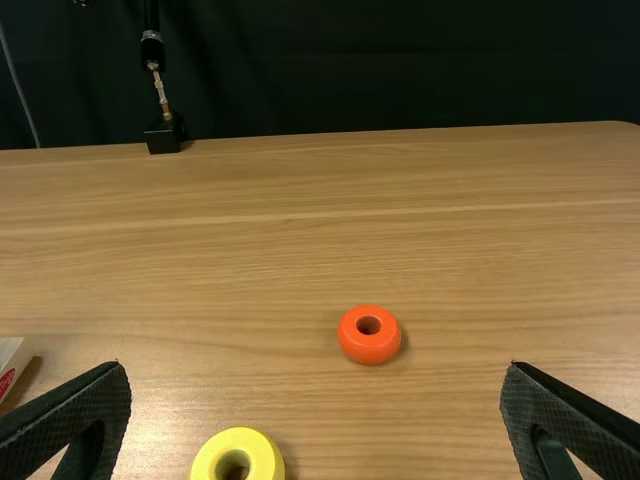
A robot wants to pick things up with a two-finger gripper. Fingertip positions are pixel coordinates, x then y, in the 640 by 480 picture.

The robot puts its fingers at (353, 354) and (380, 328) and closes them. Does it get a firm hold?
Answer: No

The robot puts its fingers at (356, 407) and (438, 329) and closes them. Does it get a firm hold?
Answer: No

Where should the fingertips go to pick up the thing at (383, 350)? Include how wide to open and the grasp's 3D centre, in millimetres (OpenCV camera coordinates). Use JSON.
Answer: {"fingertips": [[323, 338], [415, 346]], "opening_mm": 64, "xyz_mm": [39, 71, 273]}

